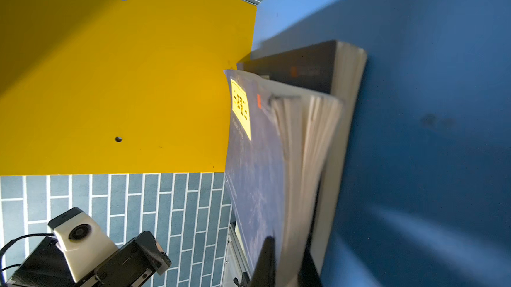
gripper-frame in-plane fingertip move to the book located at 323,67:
right by 0.8 inches and up by 2.8 inches
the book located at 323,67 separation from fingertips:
3.2 inches
